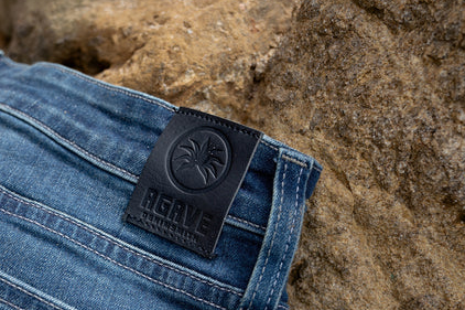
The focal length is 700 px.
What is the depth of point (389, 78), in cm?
25.7
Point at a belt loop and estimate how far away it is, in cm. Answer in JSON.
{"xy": [278, 242], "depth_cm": 24.2}
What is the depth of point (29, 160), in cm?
27.0
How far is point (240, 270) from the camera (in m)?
0.243
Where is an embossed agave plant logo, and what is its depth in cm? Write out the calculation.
Location: (199, 160)
Endpoints: (180, 184), (220, 135)
Apparent span = sqrt((220 - 180)^2 + (184 - 135)^2) = 63 px
True span ≈ 2.3 cm
Distance from the camera = focal length * true span / apparent span = 700 * 2.3 / 63 = 25.6 cm
